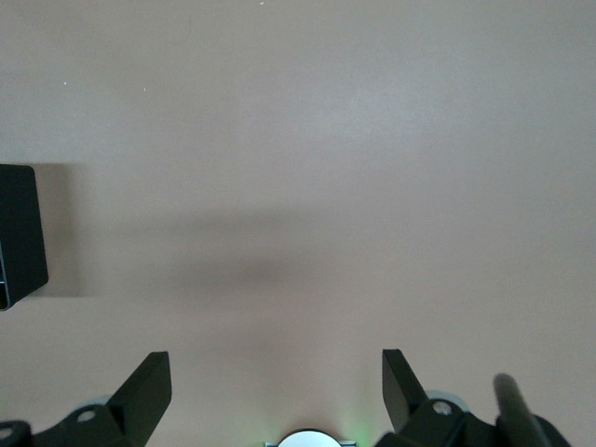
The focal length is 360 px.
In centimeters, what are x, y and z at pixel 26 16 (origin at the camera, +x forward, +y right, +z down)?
(60.0, -45.8, -34.9)

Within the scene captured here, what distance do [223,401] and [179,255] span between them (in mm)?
312

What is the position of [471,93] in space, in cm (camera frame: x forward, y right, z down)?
(58.8, 28.2, -21.6)

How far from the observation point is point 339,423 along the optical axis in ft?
2.35

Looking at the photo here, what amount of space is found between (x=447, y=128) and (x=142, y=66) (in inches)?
20.64

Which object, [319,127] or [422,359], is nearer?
[319,127]

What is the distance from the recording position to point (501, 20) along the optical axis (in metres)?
0.56

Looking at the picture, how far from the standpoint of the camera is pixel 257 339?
692 millimetres

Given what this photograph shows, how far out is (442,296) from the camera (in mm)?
656

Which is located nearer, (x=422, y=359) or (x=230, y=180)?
(x=230, y=180)

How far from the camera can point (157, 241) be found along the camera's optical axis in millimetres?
664

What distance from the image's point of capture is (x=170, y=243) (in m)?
0.66

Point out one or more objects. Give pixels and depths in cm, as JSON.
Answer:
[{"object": "box", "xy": [19, 232], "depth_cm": 59.3}]

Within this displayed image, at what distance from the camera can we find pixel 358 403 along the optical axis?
0.71m

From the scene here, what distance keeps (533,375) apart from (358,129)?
22.33 inches

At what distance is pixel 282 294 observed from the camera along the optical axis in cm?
67.1

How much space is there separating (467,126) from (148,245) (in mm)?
599

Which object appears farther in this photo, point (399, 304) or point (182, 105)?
point (399, 304)
